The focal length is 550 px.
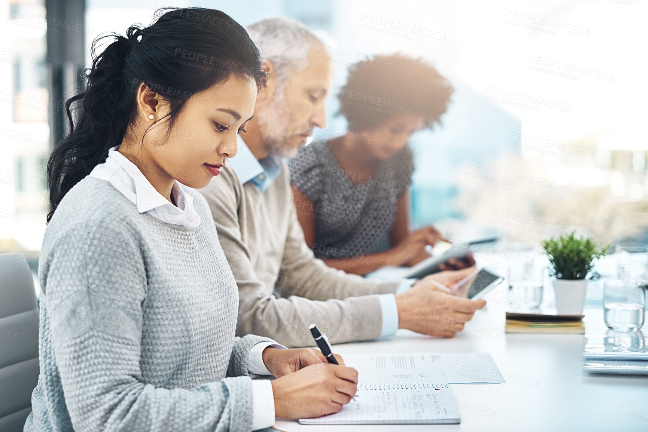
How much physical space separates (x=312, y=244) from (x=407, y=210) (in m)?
0.56

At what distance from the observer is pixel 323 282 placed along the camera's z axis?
163 cm

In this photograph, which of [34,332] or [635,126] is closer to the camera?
[34,332]

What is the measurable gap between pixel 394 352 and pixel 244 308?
1.10 ft

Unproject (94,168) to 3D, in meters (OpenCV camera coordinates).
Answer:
(-0.36, -0.07, 0.85)

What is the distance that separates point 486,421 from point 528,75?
347 centimetres

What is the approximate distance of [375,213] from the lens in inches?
95.2

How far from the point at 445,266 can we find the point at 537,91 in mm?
2484

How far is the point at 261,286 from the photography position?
4.07 feet

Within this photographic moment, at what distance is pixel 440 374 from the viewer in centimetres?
101

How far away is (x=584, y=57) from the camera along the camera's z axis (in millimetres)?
3600

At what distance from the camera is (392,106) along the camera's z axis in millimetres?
2379

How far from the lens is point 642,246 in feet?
6.07

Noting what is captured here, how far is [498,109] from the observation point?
406cm

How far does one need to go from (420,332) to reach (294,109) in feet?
2.48

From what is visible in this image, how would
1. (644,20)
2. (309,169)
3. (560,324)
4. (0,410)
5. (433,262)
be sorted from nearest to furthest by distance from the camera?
1. (0,410)
2. (560,324)
3. (433,262)
4. (309,169)
5. (644,20)

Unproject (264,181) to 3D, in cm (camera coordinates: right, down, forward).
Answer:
(-16, -9, 148)

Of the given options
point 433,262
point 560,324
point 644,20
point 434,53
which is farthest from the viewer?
point 434,53

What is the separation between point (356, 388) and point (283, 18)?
1.14 meters

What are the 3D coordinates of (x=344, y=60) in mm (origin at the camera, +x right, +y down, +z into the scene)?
(122, -918, 3242)

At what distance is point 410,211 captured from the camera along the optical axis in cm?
264

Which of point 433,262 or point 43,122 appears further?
point 43,122

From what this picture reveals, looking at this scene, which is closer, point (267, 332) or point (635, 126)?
point (267, 332)
